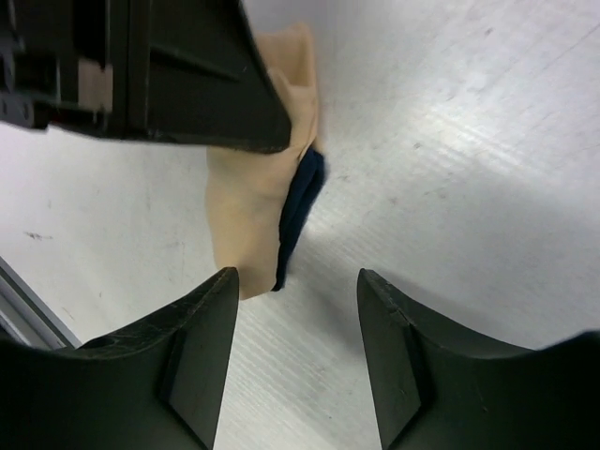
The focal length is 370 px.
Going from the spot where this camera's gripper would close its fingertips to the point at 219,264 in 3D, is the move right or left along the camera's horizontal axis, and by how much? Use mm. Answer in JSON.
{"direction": "left", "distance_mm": 32}

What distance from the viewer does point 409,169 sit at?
15.6 centimetres

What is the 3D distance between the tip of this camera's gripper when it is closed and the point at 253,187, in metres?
0.039

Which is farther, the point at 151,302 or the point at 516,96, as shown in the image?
the point at 151,302

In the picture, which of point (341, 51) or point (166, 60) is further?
point (341, 51)

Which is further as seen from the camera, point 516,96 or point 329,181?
point 329,181

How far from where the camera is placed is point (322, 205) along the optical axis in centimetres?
17.3

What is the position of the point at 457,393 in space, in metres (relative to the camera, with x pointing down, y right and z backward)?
(0.026, 0.025, -0.056)

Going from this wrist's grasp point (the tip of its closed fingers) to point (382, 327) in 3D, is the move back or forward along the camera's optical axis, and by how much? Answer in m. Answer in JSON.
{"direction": "back", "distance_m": 0.045}

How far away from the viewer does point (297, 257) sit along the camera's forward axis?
18.1 cm

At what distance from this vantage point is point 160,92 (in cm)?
10.1

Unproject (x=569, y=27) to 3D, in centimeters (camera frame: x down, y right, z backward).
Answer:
(-7.0, 9.7, -13.0)

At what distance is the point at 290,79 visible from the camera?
6.59 inches

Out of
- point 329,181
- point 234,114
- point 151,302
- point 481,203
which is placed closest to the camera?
point 234,114

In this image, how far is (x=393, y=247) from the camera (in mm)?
162

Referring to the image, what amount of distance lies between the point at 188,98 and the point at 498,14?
12.0 centimetres

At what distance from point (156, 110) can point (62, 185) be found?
182mm

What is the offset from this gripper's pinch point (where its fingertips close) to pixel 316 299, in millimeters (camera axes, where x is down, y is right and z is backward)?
(18, 12, -30)

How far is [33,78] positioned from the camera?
71mm

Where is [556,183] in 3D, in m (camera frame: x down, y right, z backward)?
(-0.015, 0.097, -0.137)

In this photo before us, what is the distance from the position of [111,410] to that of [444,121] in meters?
0.146

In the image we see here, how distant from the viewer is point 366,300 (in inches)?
5.03

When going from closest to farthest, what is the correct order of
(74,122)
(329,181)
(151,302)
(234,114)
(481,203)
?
(74,122), (234,114), (481,203), (329,181), (151,302)

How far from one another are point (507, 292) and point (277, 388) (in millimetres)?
121

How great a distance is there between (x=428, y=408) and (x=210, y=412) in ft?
0.214

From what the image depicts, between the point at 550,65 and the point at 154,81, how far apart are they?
5.40 inches

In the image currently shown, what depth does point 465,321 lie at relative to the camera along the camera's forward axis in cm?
15.4
